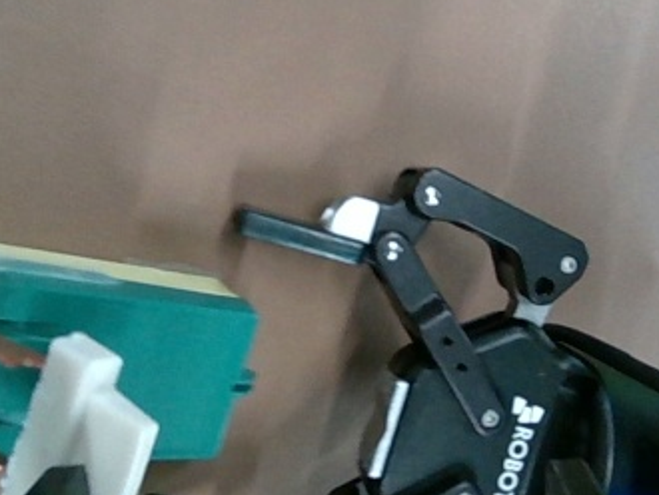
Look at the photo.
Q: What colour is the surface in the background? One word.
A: Brown
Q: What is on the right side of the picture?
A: It is a black robotic gripper with a jointed finger.
Q: Please identify which of the spot at pixel 290,192 and the spot at pixel 78,480 is nearest the camera.
A: The spot at pixel 78,480.
Q: What distance is the spot at pixel 456,222 from the camera at? Roughly is fine.
A: 222 millimetres.
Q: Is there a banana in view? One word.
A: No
Q: does the camera sit more than 200 millimetres from the spot at pixel 78,434
Write 1 for yes and 0 for no.
A: 0
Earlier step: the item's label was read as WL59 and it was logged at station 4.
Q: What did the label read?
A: The label read WL59.
